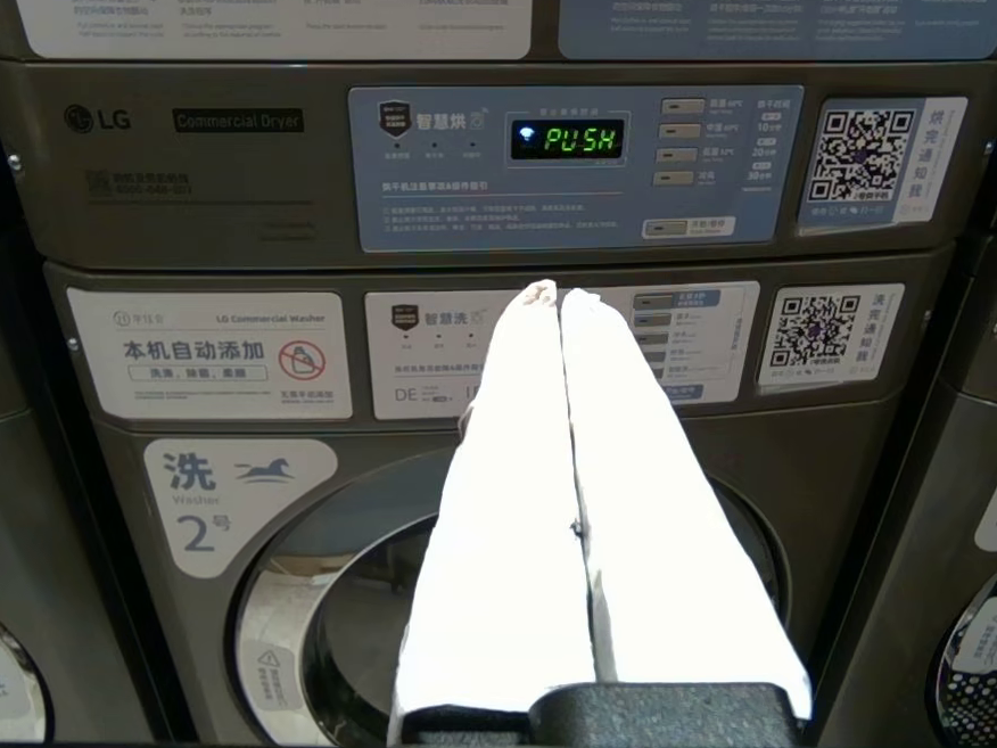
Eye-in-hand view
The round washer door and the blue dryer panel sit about 46 centimeters from each other.
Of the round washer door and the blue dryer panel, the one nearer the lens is the blue dryer panel.
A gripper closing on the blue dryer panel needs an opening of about 10 centimeters.
